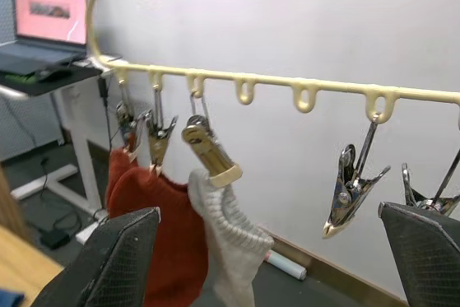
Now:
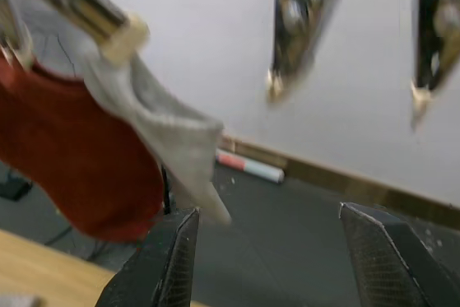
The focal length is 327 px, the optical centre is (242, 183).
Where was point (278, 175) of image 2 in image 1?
[300, 273]
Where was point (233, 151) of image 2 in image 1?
hidden
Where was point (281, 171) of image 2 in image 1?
[303, 269]
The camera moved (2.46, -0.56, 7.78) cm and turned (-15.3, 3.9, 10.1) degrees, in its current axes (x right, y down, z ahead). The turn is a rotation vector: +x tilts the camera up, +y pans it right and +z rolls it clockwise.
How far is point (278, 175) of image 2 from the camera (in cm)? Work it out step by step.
Match in image 1: (300, 273)
Lens distortion: small
With the camera's turn undone = (300, 273) rotated by (15.3, -3.9, -10.1) degrees = (282, 174)
Parallax in x = 282 - 278 = 4 px, too small to triangulate
Estimated depth ≈ 111.9 cm
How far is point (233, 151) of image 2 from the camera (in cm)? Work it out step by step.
Match in image 1: hidden, so can't triangulate
Estimated depth ≈ 117.0 cm
